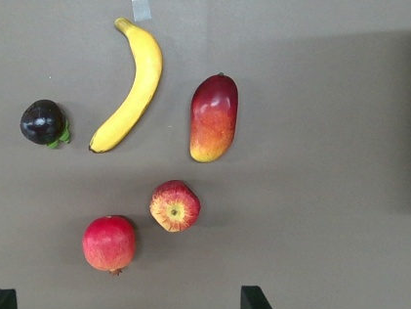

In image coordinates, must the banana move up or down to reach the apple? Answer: down
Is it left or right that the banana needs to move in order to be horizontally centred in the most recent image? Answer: right
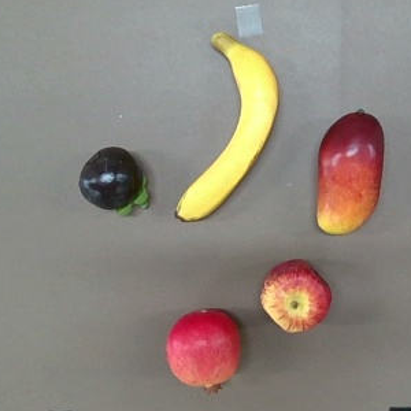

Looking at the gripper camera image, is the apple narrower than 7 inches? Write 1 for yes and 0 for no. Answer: 1
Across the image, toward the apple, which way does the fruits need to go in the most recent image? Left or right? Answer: right
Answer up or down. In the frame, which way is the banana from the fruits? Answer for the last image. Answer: up
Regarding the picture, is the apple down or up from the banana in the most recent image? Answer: down
